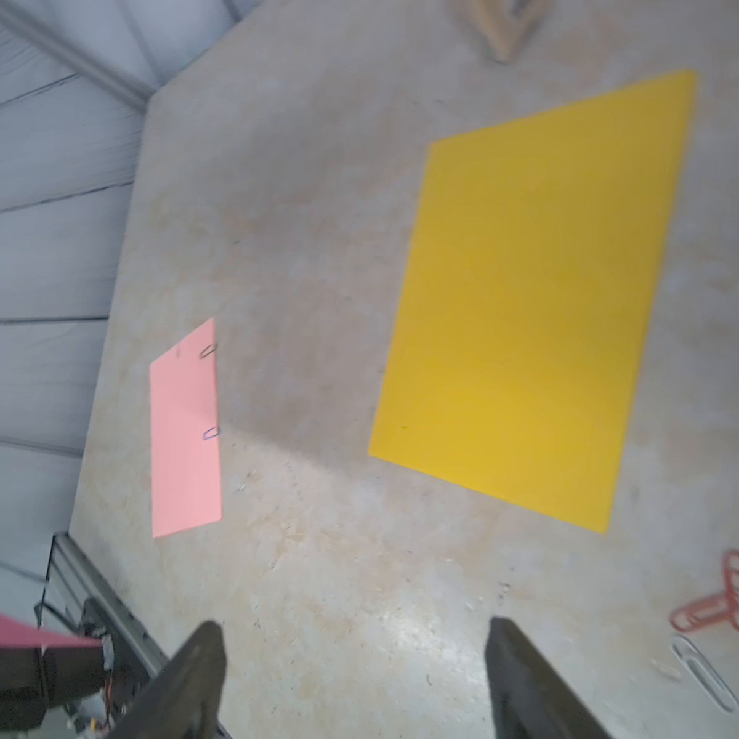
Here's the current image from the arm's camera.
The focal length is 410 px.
**Question:** If a laser pointer held at the dark clip located at 209,350 put its dot on the silver clip located at 704,672, in which direction across the image was it shining, left or right?
**Answer:** right

**Question:** Suppose you skip the silver clip located at 704,672 except when it is farther from the camera than the dark clip located at 209,350. Do you skip the silver clip located at 704,672?
**Answer:** yes

**Question:** If the silver clip located at 704,672 were pushed directly away from the centre of the photo, which way would it move in the image, left or right?
**Answer:** right

**Question:** When painting this scene from back to front, would the silver clip located at 704,672 be painted before the dark clip located at 209,350?
**Answer:** no

